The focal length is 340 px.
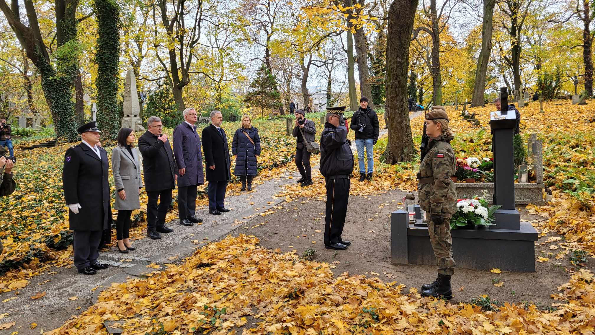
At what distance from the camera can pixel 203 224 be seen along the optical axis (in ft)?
23.0

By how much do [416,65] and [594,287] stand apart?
122ft

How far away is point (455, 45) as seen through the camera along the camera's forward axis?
29.7m

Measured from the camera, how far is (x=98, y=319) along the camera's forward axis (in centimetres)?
359

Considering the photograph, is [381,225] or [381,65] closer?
[381,225]

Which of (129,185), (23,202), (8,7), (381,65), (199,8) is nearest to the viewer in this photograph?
(129,185)

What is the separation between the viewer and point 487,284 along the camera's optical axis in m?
3.96

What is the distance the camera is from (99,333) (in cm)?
335

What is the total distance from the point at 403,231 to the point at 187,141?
4.50m

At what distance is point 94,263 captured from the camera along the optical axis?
5062 mm

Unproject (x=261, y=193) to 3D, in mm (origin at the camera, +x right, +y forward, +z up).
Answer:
(-969, 9398, -712)

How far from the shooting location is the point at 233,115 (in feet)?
108

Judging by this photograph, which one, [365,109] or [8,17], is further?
[8,17]

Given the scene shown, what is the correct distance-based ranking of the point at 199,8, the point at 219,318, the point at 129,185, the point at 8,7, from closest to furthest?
1. the point at 219,318
2. the point at 129,185
3. the point at 8,7
4. the point at 199,8

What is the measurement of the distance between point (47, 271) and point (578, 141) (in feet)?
41.1

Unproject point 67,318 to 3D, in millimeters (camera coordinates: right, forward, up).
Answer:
(-2555, 3832, -1670)

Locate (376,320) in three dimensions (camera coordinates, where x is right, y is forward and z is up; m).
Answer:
(0.74, 3.22, -1.43)

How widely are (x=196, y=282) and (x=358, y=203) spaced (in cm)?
436

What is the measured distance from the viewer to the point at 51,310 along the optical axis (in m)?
4.03

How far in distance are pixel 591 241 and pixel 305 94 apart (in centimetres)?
2920

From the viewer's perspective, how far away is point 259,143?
29.1ft

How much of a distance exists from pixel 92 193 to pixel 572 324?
583cm
